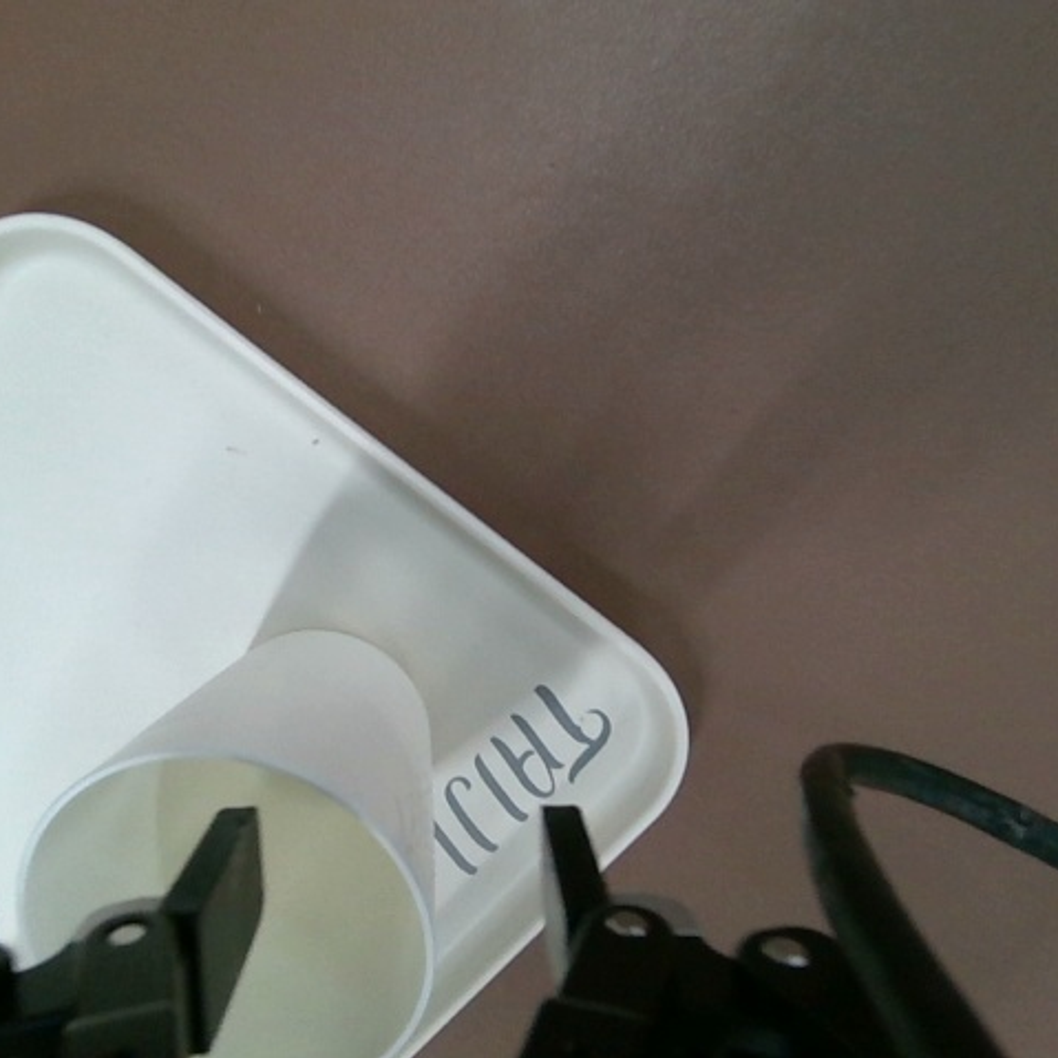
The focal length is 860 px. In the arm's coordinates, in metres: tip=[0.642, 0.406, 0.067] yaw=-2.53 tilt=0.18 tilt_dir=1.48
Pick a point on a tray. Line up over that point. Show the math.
Tray: pixel (82, 495)
Spot straight below the gripper: (411, 793)
Error right in the picture: about -0.092 m
Error up in the picture: about 0.053 m
Picture right, in the arm's axes = (cos(yaw), sin(yaw)) = (cos(-2.53), sin(-2.53)) = (-0.819, -0.574)
Picture up, in the arm's axes = (-sin(yaw), cos(yaw)) = (0.574, -0.819)
Move = error right * picture right + error up * picture up = -0.092 * (-0.819, -0.574) + 0.053 * (0.574, -0.819) = (0.106, 0.009) m
New position = tip + move = (0.642, 0.406) + (0.106, 0.009) = (0.748, 0.415) m
Length of the move = sqrt(0.106^2 + 0.009^2) = 0.106 m
Lined up before the move (within 0.02 m)? 0.106 >= 0.02, so no
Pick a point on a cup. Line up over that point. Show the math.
Cup: pixel (308, 734)
Spot straight below the gripper: (411, 793)
Error right in the picture: about -0.017 m
Error up in the picture: about 0.023 m
Picture right, in the arm's axes = (cos(yaw), sin(yaw)) = (cos(-2.53), sin(-2.53)) = (-0.819, -0.574)
Picture up, in the arm's axes = (-sin(yaw), cos(yaw)) = (0.574, -0.819)
Move = error right * picture right + error up * picture up = -0.017 * (-0.819, -0.574) + 0.023 * (0.574, -0.819) = (0.027, -0.009) m
New position = tip + move = (0.642, 0.406) + (0.027, -0.009) = (0.669, 0.397) m
Length of the move = sqrt(0.027^2 + (-0.009)^2) = 0.028 m
Lined up before the move (within 0.02 m)? 0.028 >= 0.02, so no
